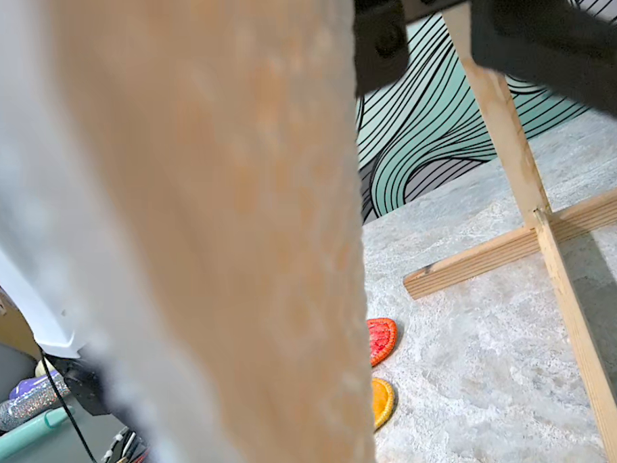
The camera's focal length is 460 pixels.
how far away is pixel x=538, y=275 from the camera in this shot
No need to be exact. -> 38 cm.
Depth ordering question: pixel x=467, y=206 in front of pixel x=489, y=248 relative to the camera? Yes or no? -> No.
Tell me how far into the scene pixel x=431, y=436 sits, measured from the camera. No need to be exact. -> 32 cm.
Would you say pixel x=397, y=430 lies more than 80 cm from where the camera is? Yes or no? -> No.
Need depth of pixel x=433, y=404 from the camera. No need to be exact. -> 34 cm.
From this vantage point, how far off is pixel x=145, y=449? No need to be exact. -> 54 cm.
